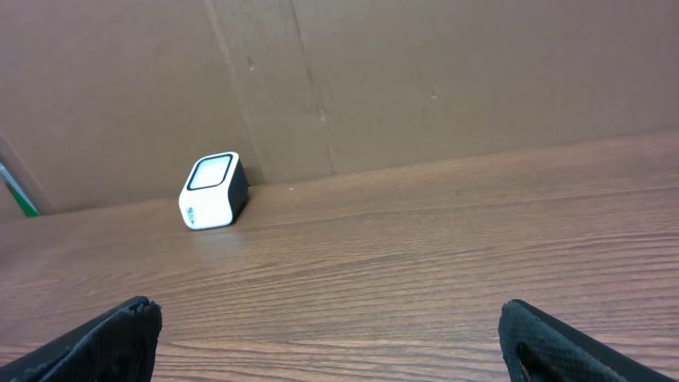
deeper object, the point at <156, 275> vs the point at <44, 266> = point at <44, 266>
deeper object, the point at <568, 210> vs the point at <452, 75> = point at <452, 75>
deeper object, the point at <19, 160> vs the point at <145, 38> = point at <19, 160>
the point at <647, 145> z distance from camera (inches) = 19.2
